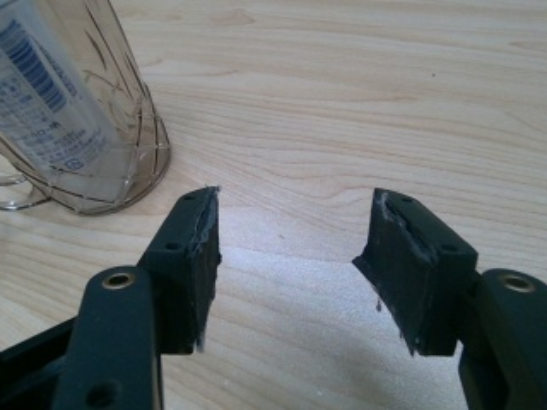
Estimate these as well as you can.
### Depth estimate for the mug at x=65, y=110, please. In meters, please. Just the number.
0.141

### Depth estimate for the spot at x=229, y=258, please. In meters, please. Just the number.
0.162

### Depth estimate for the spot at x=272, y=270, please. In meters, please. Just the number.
0.155

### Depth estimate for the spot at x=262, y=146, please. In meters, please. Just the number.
0.200

